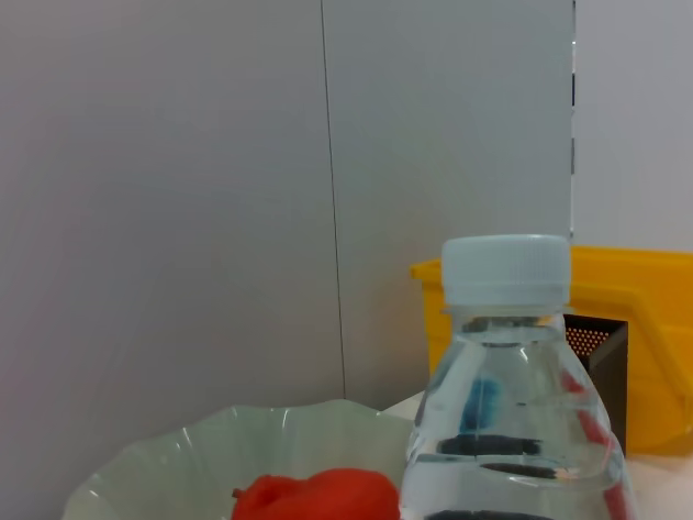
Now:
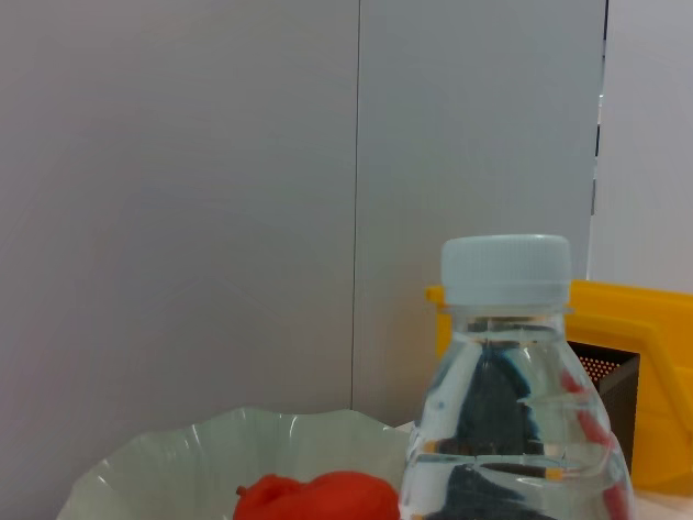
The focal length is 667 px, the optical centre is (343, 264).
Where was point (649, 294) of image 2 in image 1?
[633, 256]
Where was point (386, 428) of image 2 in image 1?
[378, 413]
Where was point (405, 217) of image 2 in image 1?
[384, 195]
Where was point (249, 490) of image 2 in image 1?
[246, 493]
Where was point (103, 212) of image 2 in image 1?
[72, 218]
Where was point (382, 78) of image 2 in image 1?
[350, 55]
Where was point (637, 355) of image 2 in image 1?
[625, 323]
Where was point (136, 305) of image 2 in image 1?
[115, 309]
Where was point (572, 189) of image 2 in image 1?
[550, 152]
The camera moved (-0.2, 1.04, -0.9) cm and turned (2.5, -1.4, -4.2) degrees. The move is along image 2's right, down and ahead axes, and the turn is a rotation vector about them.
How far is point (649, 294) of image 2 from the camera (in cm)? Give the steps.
In image 1: (633, 256)
Lens distortion: small
Corrected for the turn = (633, 256) rotated by (-2.5, 1.4, 4.2) degrees = (652, 307)
Parallax in y = 307 - 294 = 13 px
Pixels from centre = 307 - 264 = 43 px
Depth = (focal length * move down - pixels from centre * move ahead) / parallax = (667 * 1.04 - 43 * (-0.9)) / 13 = (693.68 - (-38.7)) / 13 = 732.38 / 13 = 56.3 cm
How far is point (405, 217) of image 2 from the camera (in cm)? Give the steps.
In image 1: (384, 195)
Lens distortion: small
Corrected for the turn = (384, 195) rotated by (-2.5, 1.4, 4.2) degrees = (404, 228)
Parallax in y = 228 - 217 = 11 px
Pixels from centre = 228 - 264 = -36 px
Depth = (focal length * move down - pixels from centre * move ahead) / parallax = (667 * 1.04 - (-36) * (-0.9)) / 11 = (693.68 - 32.4) / 11 = 661.28 / 11 = 60.1 cm
